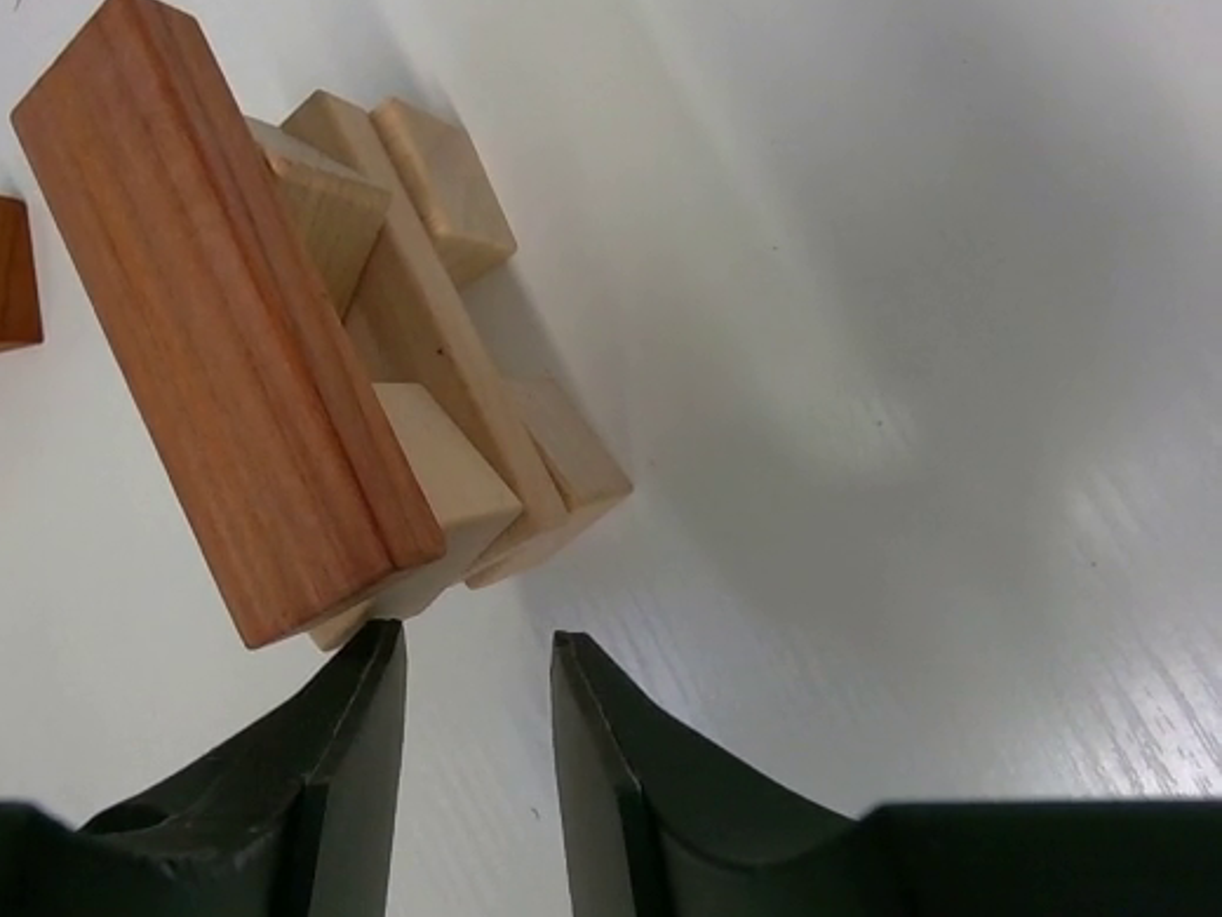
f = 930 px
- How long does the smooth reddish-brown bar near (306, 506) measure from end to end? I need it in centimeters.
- 8.8 centimeters
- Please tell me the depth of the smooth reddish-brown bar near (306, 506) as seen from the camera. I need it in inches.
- 4.7 inches
